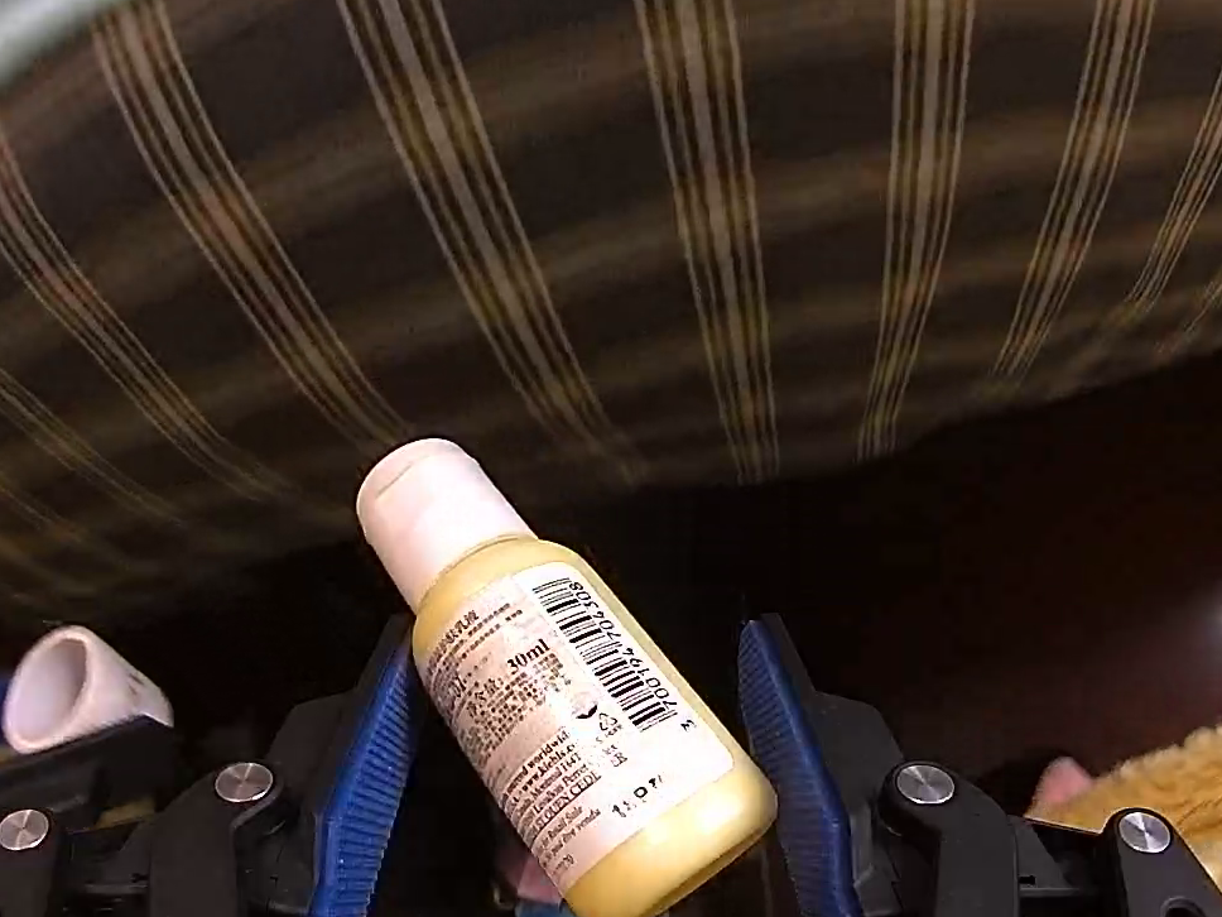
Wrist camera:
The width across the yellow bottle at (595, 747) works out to 2.8 centimetres.
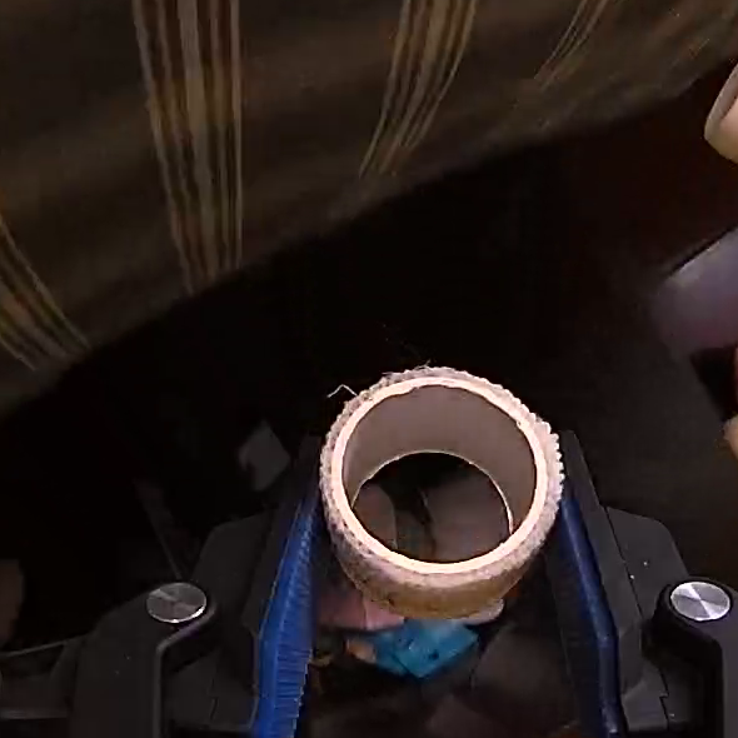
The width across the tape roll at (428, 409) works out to 3.3 centimetres.
